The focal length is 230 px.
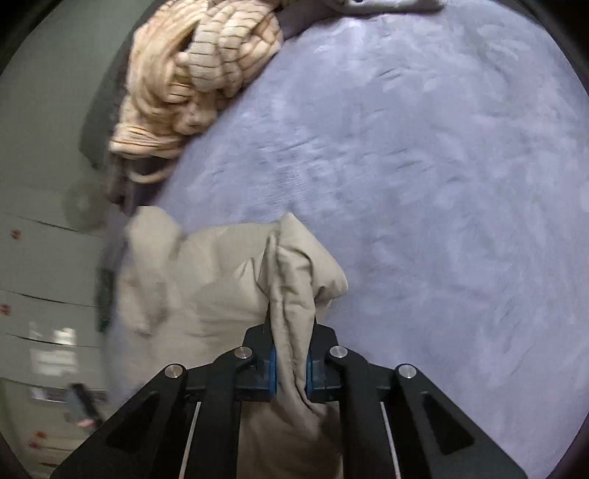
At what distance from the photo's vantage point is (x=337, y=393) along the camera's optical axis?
0.06 meters

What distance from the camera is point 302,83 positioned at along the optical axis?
0.589 feet

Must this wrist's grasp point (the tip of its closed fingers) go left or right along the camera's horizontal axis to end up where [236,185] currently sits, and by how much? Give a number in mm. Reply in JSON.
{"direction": "left", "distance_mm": 52}

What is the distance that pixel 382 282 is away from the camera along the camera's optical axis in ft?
0.35

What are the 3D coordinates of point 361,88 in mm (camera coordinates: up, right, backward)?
(121, 55, -133)

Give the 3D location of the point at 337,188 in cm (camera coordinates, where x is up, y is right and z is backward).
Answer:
(3.9, 3.1, -13.6)

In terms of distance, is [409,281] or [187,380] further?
[409,281]

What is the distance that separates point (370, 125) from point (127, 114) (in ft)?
1.31

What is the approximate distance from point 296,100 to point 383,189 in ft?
0.44

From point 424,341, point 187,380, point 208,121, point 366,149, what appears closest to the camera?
point 187,380

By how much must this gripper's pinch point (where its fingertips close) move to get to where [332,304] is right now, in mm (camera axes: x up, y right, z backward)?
(5, 24, 4)

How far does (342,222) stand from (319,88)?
0.428 feet

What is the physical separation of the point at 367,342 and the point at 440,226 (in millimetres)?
69

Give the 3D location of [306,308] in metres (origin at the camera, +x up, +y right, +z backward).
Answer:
(-0.025, 0.008, -0.092)

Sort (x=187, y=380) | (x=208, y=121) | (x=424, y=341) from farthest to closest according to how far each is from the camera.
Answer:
(x=208, y=121) > (x=424, y=341) > (x=187, y=380)

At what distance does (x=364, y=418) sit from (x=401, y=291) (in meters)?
0.07

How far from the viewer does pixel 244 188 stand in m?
0.20

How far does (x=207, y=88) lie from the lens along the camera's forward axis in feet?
0.76

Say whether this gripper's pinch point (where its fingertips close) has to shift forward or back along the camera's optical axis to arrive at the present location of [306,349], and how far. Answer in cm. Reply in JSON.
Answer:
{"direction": "back", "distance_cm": 4.6}

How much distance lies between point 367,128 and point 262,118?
13.1 cm

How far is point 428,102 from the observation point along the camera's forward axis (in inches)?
3.79

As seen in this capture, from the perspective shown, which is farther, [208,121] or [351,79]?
[208,121]

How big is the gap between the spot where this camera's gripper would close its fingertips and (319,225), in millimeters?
57

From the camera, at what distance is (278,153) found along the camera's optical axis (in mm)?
181

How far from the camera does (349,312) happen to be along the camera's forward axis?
0.12 metres

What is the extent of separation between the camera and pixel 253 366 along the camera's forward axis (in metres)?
0.07

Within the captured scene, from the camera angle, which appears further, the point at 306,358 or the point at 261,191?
the point at 261,191
